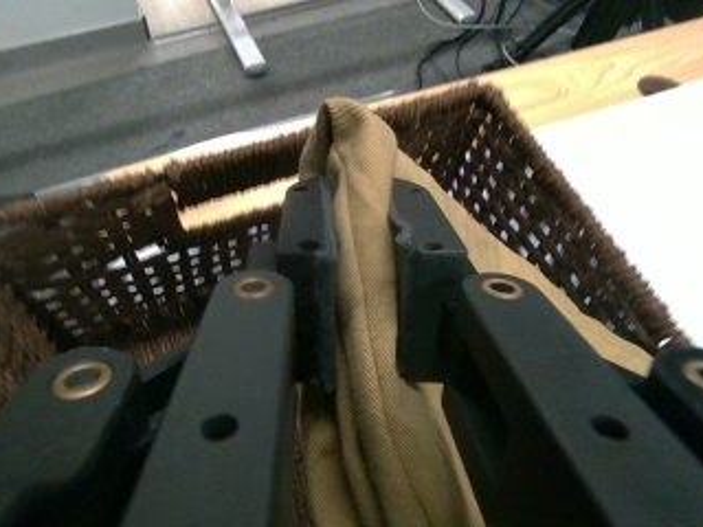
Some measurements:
Prompt: Tell me if the surface at x=214, y=339 is nearer to the camera than 3.2 cm. Reply YES or NO.
Response: NO

Prompt: Could you estimate how far the tan cloth at x=363, y=319 is from the camera?
Response: Roughly 8.7 cm.

Prompt: When you look at this photo, can you tell me which of the two, the surface at x=1, y=154 or the surface at x=675, y=203, is positioned farther away from the camera that took it?
Response: The surface at x=1, y=154 is deeper.

Prompt: Compare the depth of the surface at x=139, y=304 and the surface at x=387, y=220. Which is farther?
Response: My answer is the surface at x=139, y=304.

Prompt: Taking depth into account, what's the distance between the surface at x=576, y=117 and the tan cloth at x=363, y=319?
Response: approx 42.4 cm

Prompt: Can you tell how far the surface at x=576, y=117 is from the camera?
Response: Maybe 43.6 cm.

